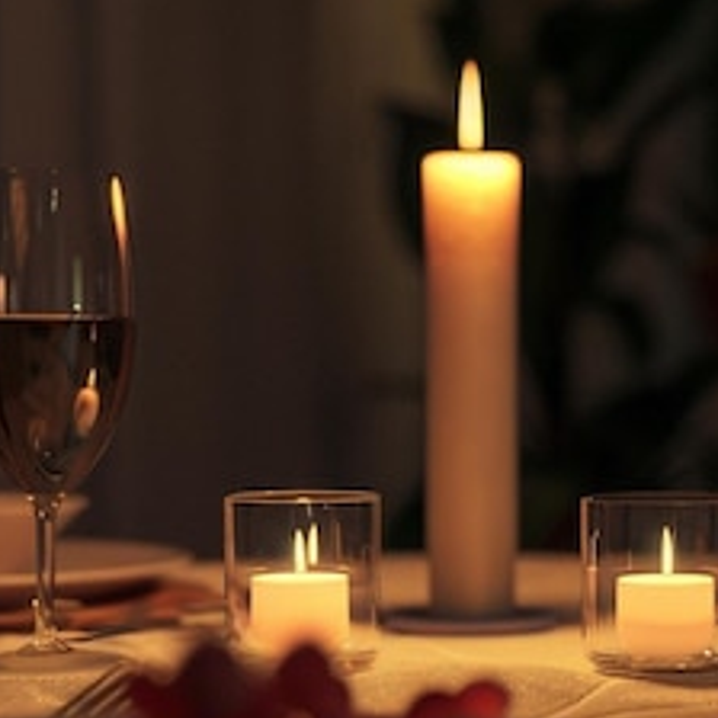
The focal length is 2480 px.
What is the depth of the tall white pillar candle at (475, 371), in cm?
115.1
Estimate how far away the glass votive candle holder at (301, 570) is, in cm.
102.3
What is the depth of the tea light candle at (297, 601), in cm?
100.2
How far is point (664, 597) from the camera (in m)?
0.99
